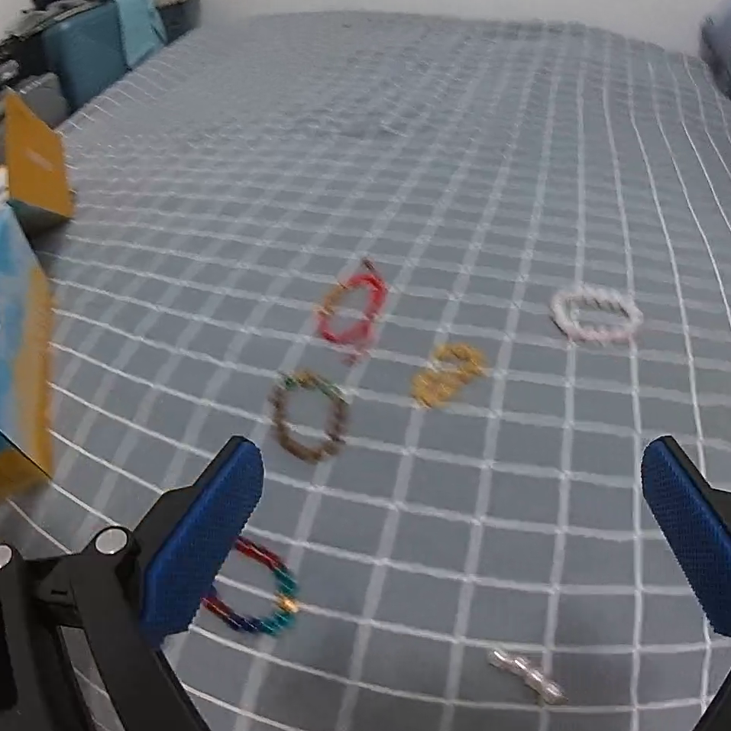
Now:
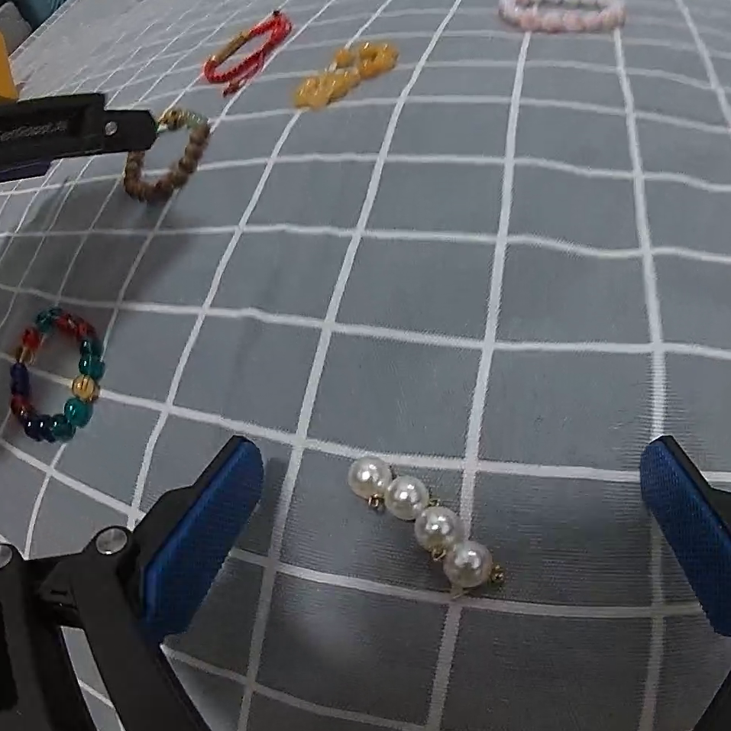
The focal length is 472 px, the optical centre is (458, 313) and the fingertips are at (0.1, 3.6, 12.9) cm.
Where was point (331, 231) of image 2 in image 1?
[463, 518]
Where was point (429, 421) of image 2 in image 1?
[527, 628]
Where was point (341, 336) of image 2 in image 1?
[478, 586]
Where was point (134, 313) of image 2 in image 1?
[318, 552]
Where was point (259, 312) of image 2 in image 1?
[422, 566]
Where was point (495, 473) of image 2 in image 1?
[564, 652]
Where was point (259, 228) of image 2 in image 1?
[413, 508]
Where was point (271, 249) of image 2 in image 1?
[423, 524]
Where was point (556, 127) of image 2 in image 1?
[594, 448]
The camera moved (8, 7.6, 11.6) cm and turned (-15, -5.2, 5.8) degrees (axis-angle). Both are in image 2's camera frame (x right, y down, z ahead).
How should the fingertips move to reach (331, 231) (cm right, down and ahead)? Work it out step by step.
In image 1: (463, 518)
Lens distortion: small
With the camera's turn undone = (463, 518) rotated by (15, 5.2, -5.8) degrees = (518, 381)
Shift in x = 518 − 331 = 187 px
Pixels from centre = 518 − 458 = 60 px
Depth = (focal length × move right − pixels from centre × move ahead) ÷ shift = (472 × 8 − 60 × 11.6) ÷ 187 = (3776 − 696) ÷ 187 = 3080 ÷ 187 = 16.5 cm
Right of the camera ≈ -4.6 cm
Down from the camera ≈ -3.0 cm
Offset = (right, down, depth) − fingertips = (-4.6, -3.0, 16.5) − (0.1, 3.6, 12.9) = (-4.7, -6.6, 3.6) cm
Between the fingers? no
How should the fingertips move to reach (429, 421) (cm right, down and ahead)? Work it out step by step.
In image 1: (527, 628)
Lens distortion: too large to triangulate
Estimated depth ≈ 12.6 cm
Right of the camera = (x − centre x) × depth ÷ focal length = (429 − 458) × 12.6 ÷ 472 = -0.8 cm
Down from the camera = (y − centre y) × depth ÷ focal length = (421 − 313) × 12.6 ÷ 472 = 2.9 cm
Offset = (right, down, depth) − fingertips = (-0.8, 2.9, 12.6) − (0.1, 3.6, 12.9) = (-0.9, -0.7, -0.3) cm
Between the fingers? yes
